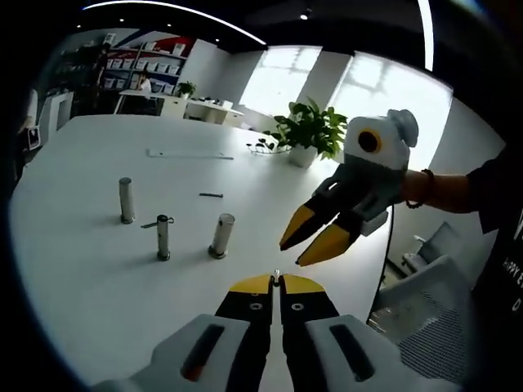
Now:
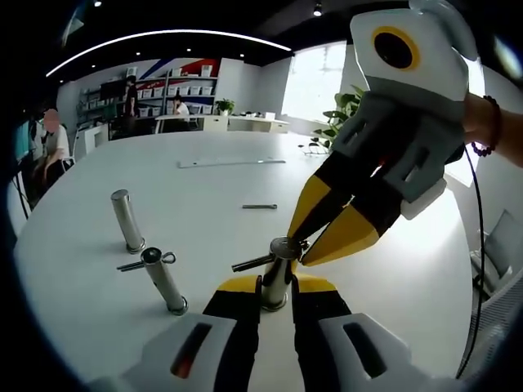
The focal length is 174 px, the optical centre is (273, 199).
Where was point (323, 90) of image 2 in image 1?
[284, 88]
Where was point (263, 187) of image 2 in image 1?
[215, 180]
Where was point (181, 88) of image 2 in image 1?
[150, 63]
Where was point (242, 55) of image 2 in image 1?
[217, 39]
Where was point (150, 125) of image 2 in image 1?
[112, 98]
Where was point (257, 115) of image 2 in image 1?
[215, 102]
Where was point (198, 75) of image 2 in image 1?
[170, 52]
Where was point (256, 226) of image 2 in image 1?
[208, 209]
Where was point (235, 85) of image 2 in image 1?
[202, 68]
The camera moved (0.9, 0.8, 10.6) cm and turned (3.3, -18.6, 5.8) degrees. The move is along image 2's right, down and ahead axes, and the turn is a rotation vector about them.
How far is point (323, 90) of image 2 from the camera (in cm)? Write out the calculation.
Same point in image 1: (284, 88)
Lens distortion: too large to triangulate
Depth ≈ 292.9 cm
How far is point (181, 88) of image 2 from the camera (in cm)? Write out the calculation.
Same point in image 1: (150, 63)
Lens distortion: too large to triangulate
Depth ≈ 373.2 cm
